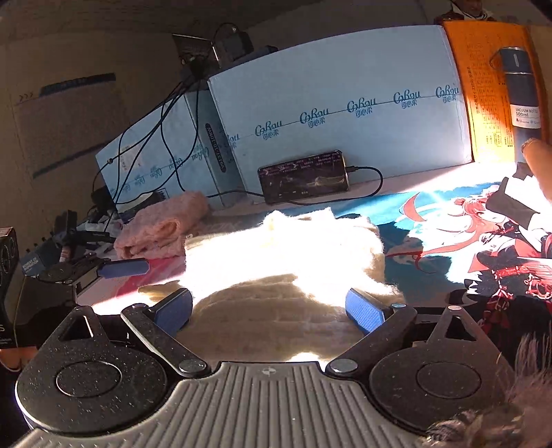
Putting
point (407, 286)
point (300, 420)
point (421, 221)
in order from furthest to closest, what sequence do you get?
point (421, 221)
point (407, 286)
point (300, 420)

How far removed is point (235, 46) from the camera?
17.20 inches

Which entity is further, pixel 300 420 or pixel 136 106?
pixel 136 106

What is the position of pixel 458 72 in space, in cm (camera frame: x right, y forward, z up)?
(34.7, 30.1, 28.5)

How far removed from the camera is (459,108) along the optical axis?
0.33m

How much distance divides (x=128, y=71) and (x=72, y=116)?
90.2 centimetres

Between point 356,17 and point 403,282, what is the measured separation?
13.557 feet

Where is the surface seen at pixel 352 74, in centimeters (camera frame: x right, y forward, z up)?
(14.4, 36.0, 26.0)

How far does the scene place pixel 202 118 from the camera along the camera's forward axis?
1.628 ft

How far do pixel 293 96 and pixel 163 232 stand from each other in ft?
1.03

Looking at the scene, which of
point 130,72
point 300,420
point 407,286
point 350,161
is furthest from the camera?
point 130,72

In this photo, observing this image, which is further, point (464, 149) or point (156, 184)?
point (156, 184)

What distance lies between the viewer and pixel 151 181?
0.62 meters

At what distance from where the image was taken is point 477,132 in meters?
0.33

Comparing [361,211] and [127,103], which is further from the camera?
[127,103]

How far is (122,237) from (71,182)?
1865mm

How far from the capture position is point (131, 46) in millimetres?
2099

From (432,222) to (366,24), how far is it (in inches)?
157.09

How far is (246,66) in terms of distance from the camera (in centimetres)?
39.4

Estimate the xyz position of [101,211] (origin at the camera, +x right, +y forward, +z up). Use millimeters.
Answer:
(-595, 789, 66)

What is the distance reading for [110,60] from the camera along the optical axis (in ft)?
6.19

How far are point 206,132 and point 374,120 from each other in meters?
0.34

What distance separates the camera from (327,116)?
40.4cm
